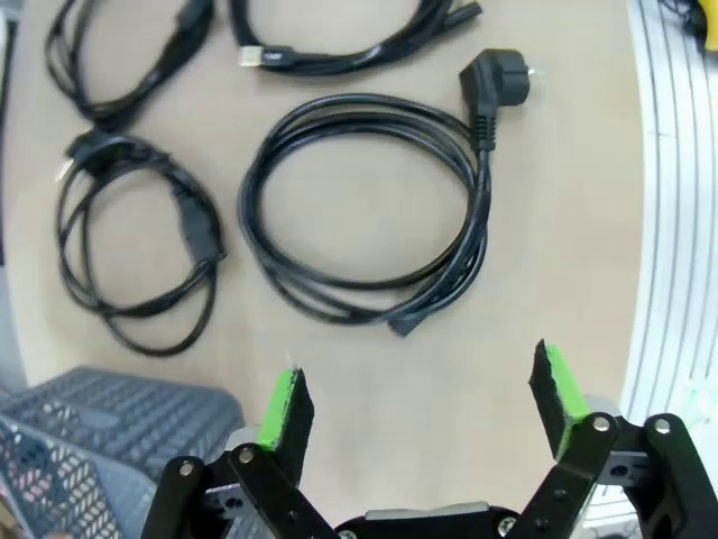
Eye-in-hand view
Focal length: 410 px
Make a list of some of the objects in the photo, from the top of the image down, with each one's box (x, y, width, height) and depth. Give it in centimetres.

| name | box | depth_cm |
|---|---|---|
| black power cable | [230, 0, 251, 76] | 22.7 |
| black power cable | [45, 0, 169, 131] | 24.1 |
| black USB cable | [238, 49, 292, 287] | 20.9 |
| black power cable | [55, 130, 170, 227] | 26.1 |
| gray plastic basket | [0, 367, 243, 172] | 18.5 |

